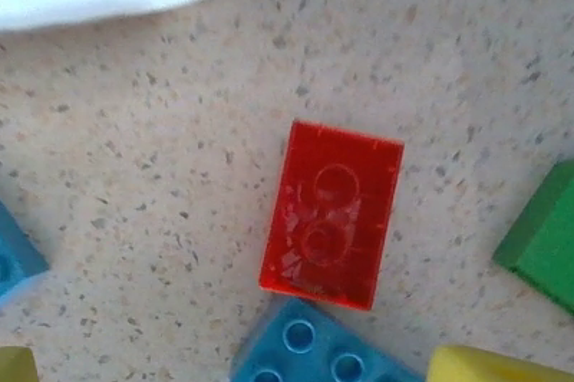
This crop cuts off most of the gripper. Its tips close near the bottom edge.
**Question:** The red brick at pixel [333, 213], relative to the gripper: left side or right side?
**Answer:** Right.

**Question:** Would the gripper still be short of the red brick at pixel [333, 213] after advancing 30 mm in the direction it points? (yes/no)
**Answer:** Yes.

